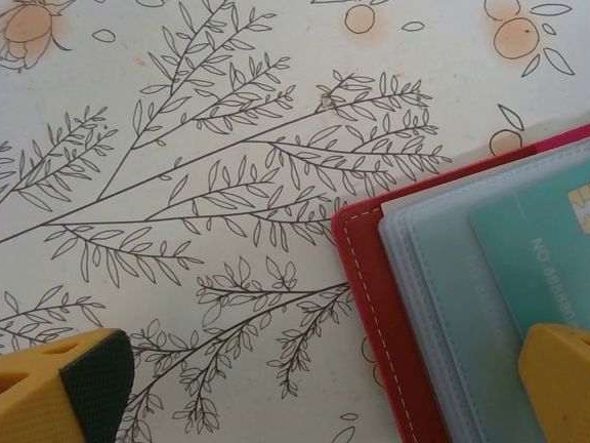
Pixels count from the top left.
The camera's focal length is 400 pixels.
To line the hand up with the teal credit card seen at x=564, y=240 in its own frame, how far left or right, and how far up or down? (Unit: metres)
0.056 m right and 0.022 m up
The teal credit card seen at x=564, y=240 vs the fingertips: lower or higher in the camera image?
higher
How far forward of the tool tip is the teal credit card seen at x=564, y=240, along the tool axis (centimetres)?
1.2 cm
